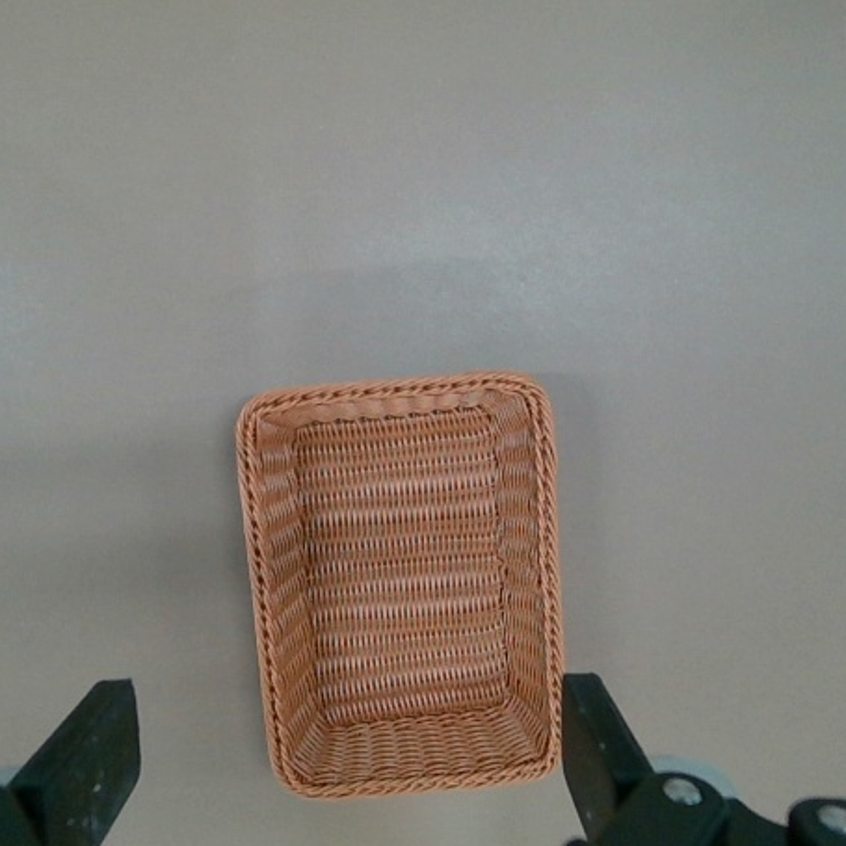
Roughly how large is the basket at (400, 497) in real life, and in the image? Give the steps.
Actual span ≈ 32.4 cm
Opposite edges: (390, 382), (422, 791)
Span in pixels = √((422 − 390)² + (791 − 382)²) = 410 px
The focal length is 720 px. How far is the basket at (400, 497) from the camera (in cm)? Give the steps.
Distance from the camera = focal length × actual span / span in pixels = 720 × 32.4 / 410 = 56.9 cm
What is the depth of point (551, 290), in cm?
59.7
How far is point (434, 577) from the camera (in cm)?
62.0
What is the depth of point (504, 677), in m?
0.632
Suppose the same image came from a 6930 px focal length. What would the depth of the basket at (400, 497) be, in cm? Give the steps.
Distance from the camera = focal length × actual span / span in pixels = 6930 × 32.4 / 410 = 547.6 cm
